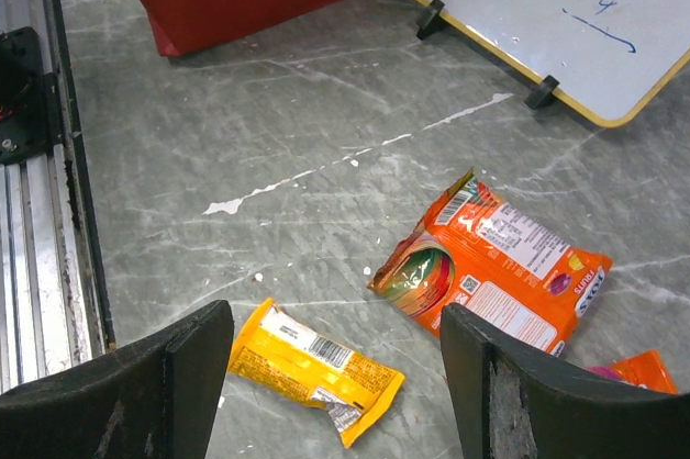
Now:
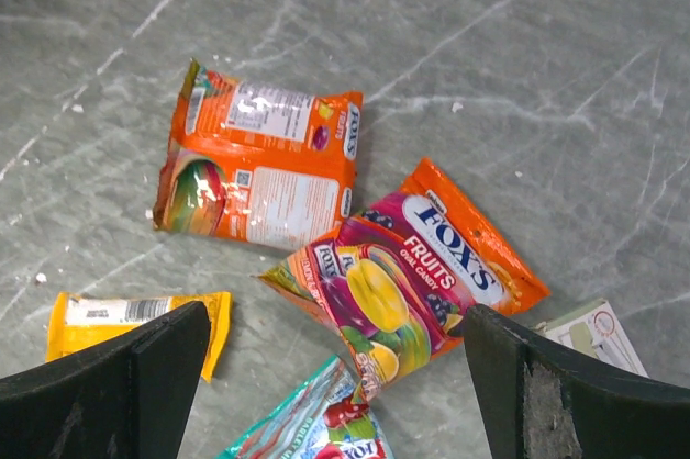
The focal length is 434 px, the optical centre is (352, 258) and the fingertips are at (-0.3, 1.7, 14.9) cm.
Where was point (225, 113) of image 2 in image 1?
[481, 223]
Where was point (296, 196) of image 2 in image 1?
[510, 323]
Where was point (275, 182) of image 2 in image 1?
[497, 302]
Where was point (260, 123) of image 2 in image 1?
[509, 246]
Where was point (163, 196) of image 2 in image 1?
[390, 263]
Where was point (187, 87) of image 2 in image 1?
[455, 186]
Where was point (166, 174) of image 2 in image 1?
[402, 246]
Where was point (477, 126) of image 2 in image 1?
out of view
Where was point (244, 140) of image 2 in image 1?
[487, 252]
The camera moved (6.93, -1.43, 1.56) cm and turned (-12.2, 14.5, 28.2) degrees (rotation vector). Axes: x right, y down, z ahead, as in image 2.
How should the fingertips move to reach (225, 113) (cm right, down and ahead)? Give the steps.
Same point in image 1: (481, 223)
Lens distortion: small
With the camera's turn undone = (481, 223) rotated by (12.2, -14.5, -28.2) degrees = (320, 101)
Parallax in x = 320 - 225 = 95 px
Pixels from centre = 320 - 352 = -32 px
Depth = (focal length * move right - pixels from centre * move ahead) / parallax = (434 * 6.93 - (-32) * 1.56) / 95 = (3007.62 - (-49.92)) / 95 = 3057.54 / 95 = 32.2 cm
Right of the camera = (x - centre x) * depth / focal length = (225 - 352) * 32.2 / 434 = -9.4 cm
Down from the camera = (y - centre y) * depth / focal length = (113 - 258) * 32.2 / 434 = -10.8 cm
From the fingertips = (right, down, depth) - fingertips = (-9.4, -10.8, 32.2) - (-0.3, 1.7, 14.9) = (-9.1, -12.5, 17.3) cm
Between the fingers? no
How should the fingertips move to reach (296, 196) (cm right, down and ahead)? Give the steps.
Same point in image 1: (510, 323)
Lens distortion: small
With the camera's turn undone = (510, 323) rotated by (12.2, -14.5, -28.2) degrees = (387, 180)
Parallax in x = 387 - 296 = 91 px
Pixels from centre = 387 - 352 = 35 px
Depth = (focal length * move right - pixels from centre * move ahead) / parallax = (434 * 6.93 - 35 * 1.56) / 91 = (3007.62 - 54.6) / 91 = 2953.02 / 91 = 32.5 cm
Right of the camera = (x - centre x) * depth / focal length = (296 - 352) * 32.5 / 434 = -4.2 cm
Down from the camera = (y - centre y) * depth / focal length = (196 - 258) * 32.5 / 434 = -4.6 cm
From the fingertips = (right, down, depth) - fingertips = (-4.2, -4.6, 32.5) - (-0.3, 1.7, 14.9) = (-3.9, -6.3, 17.6) cm
Between the fingers? no
